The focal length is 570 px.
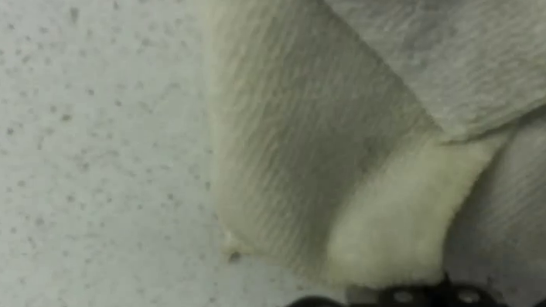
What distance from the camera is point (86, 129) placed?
0.159 metres

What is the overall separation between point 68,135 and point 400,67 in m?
0.091

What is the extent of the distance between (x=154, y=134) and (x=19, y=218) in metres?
0.049

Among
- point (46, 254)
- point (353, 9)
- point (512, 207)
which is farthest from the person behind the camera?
point (46, 254)

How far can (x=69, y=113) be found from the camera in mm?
157

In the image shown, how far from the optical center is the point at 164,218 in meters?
0.166

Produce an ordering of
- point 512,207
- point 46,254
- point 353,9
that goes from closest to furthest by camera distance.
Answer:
1. point 353,9
2. point 512,207
3. point 46,254

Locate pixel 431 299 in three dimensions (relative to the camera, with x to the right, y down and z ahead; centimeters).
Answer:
(3.6, 3.4, 12.7)

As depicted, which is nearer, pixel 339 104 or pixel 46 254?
pixel 339 104

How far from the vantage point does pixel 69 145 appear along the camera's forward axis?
16.0 centimetres

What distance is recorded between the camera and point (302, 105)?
13.6 cm

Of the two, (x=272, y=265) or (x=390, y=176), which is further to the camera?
(x=272, y=265)

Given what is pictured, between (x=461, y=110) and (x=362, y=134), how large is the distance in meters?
0.025

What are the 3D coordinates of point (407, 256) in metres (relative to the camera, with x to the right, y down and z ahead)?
(0.035, 0.026, 0.143)

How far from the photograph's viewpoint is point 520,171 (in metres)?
0.147

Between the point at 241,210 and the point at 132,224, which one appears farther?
the point at 132,224

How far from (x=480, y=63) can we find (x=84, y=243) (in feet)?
0.397

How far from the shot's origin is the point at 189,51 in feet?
0.494

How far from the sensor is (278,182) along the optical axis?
0.465ft

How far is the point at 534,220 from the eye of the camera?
0.153m

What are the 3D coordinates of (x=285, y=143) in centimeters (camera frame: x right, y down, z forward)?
(0.3, -0.2, 13.9)

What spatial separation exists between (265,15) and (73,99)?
0.061m

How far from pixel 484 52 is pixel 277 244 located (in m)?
0.070
